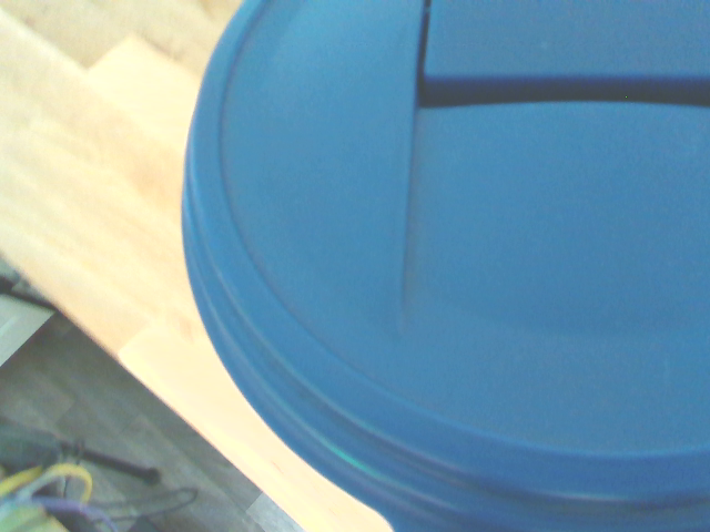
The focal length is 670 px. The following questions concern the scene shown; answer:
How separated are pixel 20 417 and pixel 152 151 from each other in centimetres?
100.7

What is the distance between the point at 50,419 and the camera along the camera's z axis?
130.0 cm

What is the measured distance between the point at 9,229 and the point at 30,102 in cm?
11.2

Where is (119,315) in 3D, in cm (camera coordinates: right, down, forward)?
(-16.2, 3.8, 46.3)

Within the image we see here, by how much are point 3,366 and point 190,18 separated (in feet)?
3.44

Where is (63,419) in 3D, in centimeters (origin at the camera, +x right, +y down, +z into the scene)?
(-56.0, 30.5, 129.9)

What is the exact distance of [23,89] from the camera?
1.789 ft

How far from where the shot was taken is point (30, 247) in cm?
49.1

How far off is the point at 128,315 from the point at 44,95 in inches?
8.23

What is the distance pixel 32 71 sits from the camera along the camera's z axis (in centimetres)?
55.1

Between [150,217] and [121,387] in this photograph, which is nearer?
[150,217]

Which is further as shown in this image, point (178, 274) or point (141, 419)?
point (141, 419)

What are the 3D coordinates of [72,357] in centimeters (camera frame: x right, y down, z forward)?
(-56.2, 19.3, 134.2)

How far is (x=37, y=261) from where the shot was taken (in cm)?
48.6

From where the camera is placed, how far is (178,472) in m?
1.25

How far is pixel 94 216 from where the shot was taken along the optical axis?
0.50 meters

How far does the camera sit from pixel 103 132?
52.7cm

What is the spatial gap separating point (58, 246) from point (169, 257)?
8.3 centimetres

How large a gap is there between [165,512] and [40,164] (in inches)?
34.92

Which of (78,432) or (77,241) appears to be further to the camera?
(78,432)

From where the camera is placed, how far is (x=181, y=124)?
0.53 m
